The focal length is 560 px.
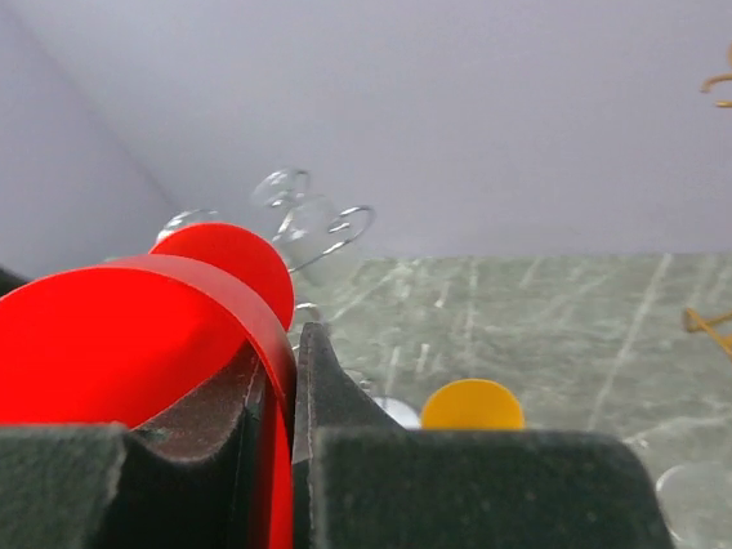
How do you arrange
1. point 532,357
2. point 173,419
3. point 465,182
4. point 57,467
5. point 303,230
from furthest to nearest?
1. point 465,182
2. point 532,357
3. point 303,230
4. point 173,419
5. point 57,467

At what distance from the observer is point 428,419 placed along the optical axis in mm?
508

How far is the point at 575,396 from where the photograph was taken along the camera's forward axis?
64.2 cm

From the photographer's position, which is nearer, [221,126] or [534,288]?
[534,288]

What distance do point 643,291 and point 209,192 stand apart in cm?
68.5

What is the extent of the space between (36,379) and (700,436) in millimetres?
611

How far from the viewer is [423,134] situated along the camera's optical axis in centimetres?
71.5

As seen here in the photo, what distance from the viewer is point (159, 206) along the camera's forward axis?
3.349 feet

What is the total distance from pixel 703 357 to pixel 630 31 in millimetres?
341

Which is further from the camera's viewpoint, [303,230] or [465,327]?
[465,327]

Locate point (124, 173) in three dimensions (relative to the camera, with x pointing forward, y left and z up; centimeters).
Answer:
(95.0, 42.8, 17.9)

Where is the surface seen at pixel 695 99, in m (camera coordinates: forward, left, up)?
(0.572, -0.321, 0.171)

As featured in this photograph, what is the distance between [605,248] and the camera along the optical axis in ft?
2.47

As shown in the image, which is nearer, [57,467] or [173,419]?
[57,467]

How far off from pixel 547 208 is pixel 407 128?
0.673 feet

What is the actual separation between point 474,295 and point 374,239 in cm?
19.6

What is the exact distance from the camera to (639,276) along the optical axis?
28.06 inches

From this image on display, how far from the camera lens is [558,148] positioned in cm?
66.5

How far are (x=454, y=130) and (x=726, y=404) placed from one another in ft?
1.33

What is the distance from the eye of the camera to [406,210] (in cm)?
82.8

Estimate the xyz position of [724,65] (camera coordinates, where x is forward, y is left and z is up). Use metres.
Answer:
(0.539, -0.329, 0.193)

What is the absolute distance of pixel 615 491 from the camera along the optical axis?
33 mm

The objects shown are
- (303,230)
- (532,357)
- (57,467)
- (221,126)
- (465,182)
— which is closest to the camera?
(57,467)
